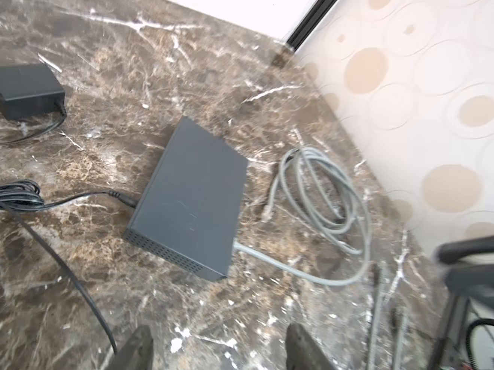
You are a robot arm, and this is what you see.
<question>Which side of the plug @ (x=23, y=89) is its far side from the gripper, left or right, as the camera sees it?</question>
<answer>Left.</answer>
<question>If this photo were flipped vertically, which side would the plug be on, left or right?</question>
<answer>Left.</answer>
